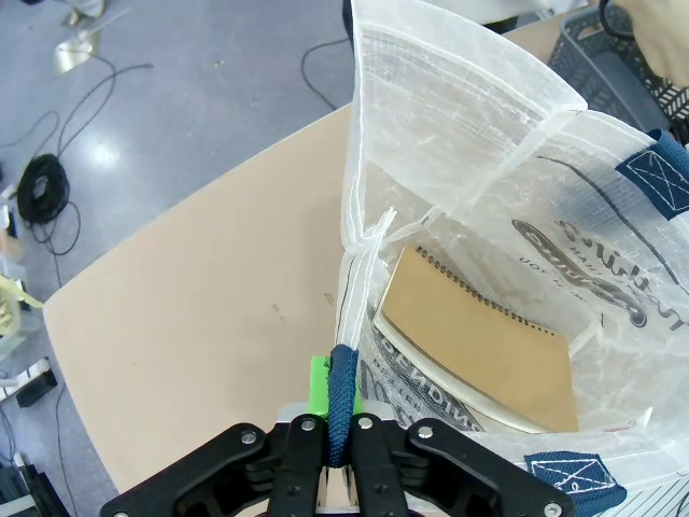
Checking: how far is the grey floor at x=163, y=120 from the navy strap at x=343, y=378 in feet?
roughly 5.5 ft
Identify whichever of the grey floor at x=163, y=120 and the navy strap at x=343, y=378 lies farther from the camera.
the grey floor
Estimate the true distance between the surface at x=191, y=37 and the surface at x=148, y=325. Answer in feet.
roughly 5.5 ft
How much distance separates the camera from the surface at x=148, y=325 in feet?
roughly 1.4 ft
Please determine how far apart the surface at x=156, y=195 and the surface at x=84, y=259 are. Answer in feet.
roughly 1.4 ft
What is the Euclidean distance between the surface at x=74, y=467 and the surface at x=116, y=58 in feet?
roughly 6.5 ft
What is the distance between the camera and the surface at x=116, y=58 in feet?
roughly 5.1 ft
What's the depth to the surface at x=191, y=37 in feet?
roughly 5.0 ft
